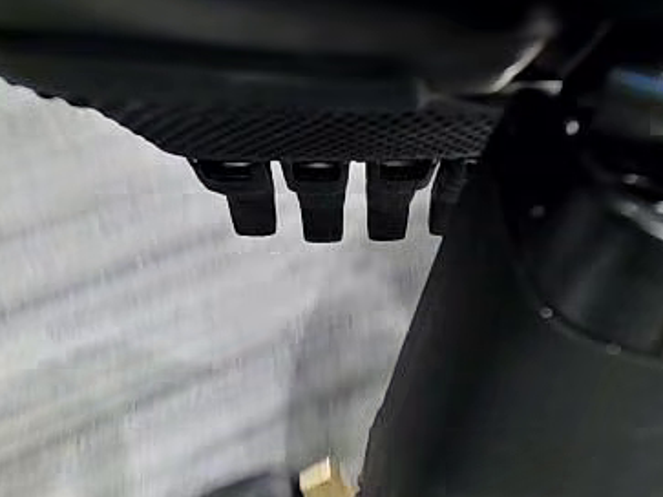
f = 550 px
Which sits further from the lens, the surface at (331, 194) or the surface at (464, 216)?

The surface at (331, 194)

I'm trying to tell which is farther from the camera, the surface at (638, 496) or the surface at (311, 415).

The surface at (311, 415)

Given 4 centimetres, is the surface at (216, 126) nearer the camera than that? Return a boolean.

False

If you stretched a string from the surface at (57, 470) straight to the surface at (607, 114), how long would it be? In centimeters, please. A rough figure will do. Say it as you would aloud.

Sixty-four centimetres

The surface at (57, 470) or the surface at (607, 114), farther from camera?

The surface at (57, 470)

What's the as-the-crow-flies distance from the surface at (331, 194) to the surface at (311, 415)? In centimeters, please. A rough figure will do. Say it as you would aloud.

Fifty-one centimetres

Now find how far the surface at (638, 496) is from the surface at (464, 216). In centimeters, please. A rough figure will do. Say it as you would aloud.

Three centimetres

